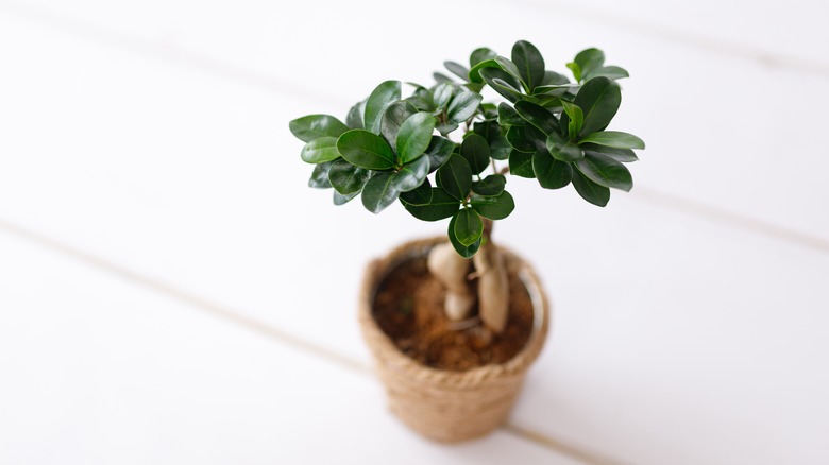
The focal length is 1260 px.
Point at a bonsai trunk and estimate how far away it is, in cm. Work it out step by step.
Location: (467, 278)
Opposite edges: (447, 242), (502, 331)
Size in pixels = sqrt((502 - 447)**2 + (331 - 242)**2) = 105 px
Actual size ~ 7.1 cm
Distance from the camera = focal length * actual size / size in pixels = 1260 * 7.1 / 105 = 85.2 cm
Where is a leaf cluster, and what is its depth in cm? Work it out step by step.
Location: (488, 139)
Opposite edges: (306, 161), (635, 136)
Size in pixels = sqrt((635 - 306)**2 + (161 - 136)**2) = 330 px
Actual size ~ 18.8 cm
Distance from the camera = focal length * actual size / size in pixels = 1260 * 18.8 / 330 = 71.8 cm
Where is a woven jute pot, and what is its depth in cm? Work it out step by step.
Location: (449, 388)
Opposite edges: (366, 269), (502, 422)
Size in pixels = sqrt((502 - 366)**2 + (422 - 269)**2) = 205 px
Actual size ~ 14.3 cm
Distance from the camera = focal length * actual size / size in pixels = 1260 * 14.3 / 205 = 87.9 cm
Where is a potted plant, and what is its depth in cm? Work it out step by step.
Location: (459, 177)
Opposite edges: (418, 429), (520, 40)
Size in pixels = sqrt((520 - 418)**2 + (429 - 40)**2) = 402 px
Actual size ~ 23.7 cm
Distance from the camera = focal length * actual size / size in pixels = 1260 * 23.7 / 402 = 74.3 cm
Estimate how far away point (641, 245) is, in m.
1.05
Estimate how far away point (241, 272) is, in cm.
104.3
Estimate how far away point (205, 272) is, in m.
1.04
